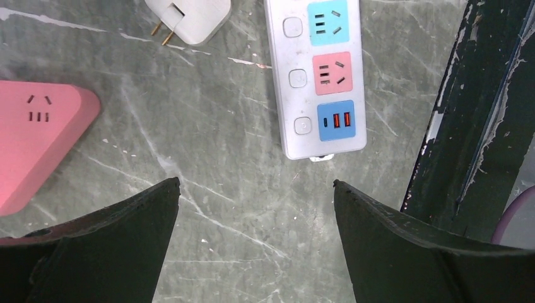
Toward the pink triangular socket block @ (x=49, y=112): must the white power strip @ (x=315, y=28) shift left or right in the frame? left
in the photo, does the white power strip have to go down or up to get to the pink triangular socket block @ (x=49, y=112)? down
